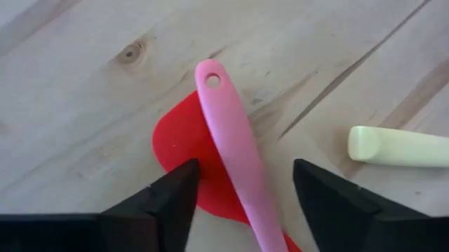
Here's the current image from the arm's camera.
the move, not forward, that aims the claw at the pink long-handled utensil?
0.3 in left and 0.6 in up
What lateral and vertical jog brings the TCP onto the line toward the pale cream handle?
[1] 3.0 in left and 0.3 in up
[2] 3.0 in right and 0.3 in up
[2]
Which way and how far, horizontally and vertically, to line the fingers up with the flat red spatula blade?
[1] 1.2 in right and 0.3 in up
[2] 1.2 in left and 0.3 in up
[2]
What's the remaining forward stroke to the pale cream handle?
0.3 in
